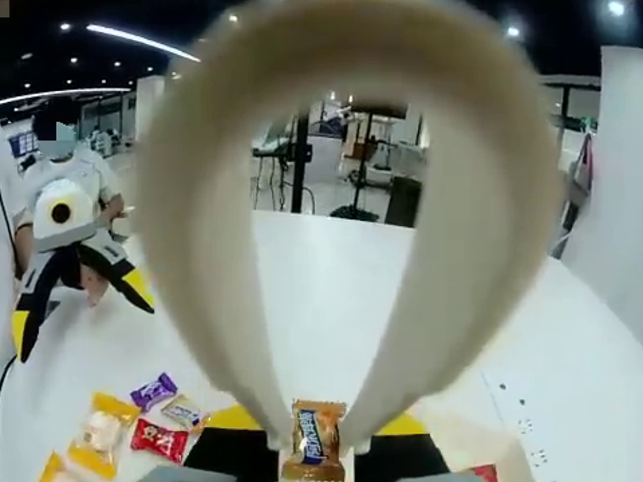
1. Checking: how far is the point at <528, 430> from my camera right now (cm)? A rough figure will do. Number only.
19
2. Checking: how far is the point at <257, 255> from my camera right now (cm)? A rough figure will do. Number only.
45
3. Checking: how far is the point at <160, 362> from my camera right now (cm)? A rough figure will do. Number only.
23
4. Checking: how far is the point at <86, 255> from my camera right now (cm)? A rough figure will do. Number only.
23
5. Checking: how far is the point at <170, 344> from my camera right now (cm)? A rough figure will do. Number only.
25
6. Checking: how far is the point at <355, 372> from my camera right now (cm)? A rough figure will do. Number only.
26
